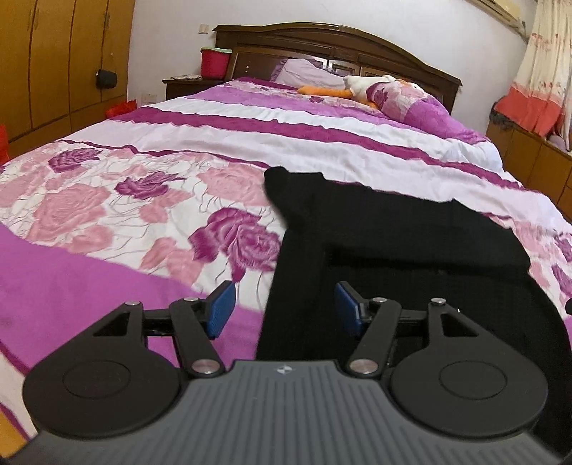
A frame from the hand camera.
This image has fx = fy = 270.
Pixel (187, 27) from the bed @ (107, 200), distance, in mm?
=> 2327 mm
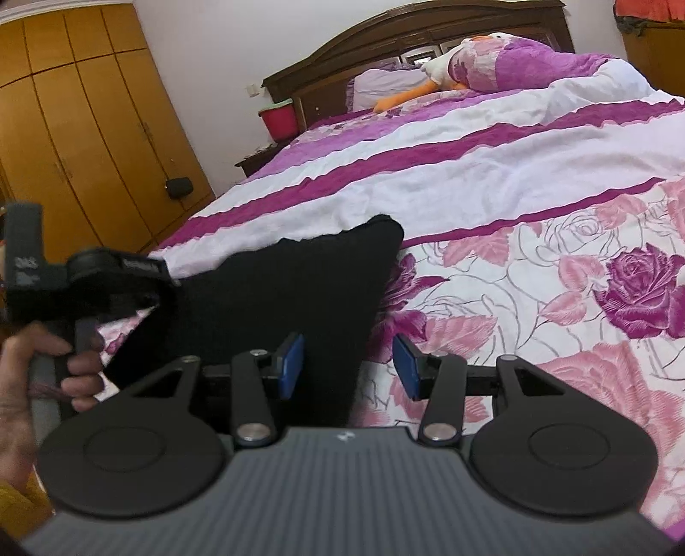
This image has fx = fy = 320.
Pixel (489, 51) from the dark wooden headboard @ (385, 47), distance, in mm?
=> 1108 mm
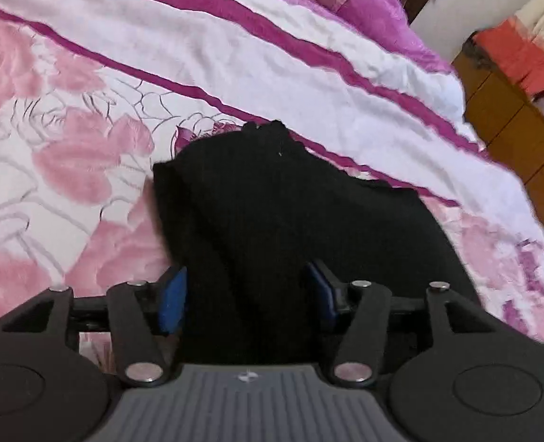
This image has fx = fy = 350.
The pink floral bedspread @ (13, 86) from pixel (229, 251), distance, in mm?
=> 191 mm
